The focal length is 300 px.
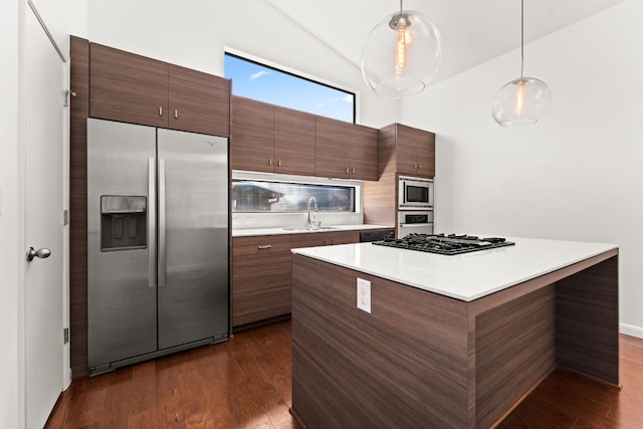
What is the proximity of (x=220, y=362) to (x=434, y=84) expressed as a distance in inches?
174

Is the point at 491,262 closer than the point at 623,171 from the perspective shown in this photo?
Yes

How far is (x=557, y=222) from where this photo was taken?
313 centimetres

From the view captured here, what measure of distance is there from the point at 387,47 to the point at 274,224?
8.30 feet

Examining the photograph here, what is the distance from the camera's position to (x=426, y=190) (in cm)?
431

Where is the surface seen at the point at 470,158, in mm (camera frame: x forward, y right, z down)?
(3924, 1947, -734)

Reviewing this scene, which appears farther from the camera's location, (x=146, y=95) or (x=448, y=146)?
(x=448, y=146)

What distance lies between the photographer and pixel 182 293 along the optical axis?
2.37 m

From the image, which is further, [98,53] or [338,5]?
[338,5]

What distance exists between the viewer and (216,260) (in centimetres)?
253

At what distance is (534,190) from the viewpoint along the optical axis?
331cm

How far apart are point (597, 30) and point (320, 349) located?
3.80 metres

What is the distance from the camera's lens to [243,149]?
3037 millimetres

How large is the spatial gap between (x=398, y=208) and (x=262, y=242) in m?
1.93

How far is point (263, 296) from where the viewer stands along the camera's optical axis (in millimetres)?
2865

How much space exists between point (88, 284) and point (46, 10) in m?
1.63

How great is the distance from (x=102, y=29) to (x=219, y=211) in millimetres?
1961

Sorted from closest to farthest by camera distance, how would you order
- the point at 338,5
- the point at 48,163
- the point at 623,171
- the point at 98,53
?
the point at 48,163 < the point at 98,53 < the point at 623,171 < the point at 338,5

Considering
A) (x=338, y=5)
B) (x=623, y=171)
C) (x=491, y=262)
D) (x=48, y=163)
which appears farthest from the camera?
(x=338, y=5)

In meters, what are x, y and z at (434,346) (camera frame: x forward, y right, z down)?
(0.92, 0.35, 0.40)

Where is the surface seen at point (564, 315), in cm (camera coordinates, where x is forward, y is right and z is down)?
(214, 173, 72)

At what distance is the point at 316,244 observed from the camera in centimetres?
319

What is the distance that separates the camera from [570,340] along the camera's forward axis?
2.12 meters
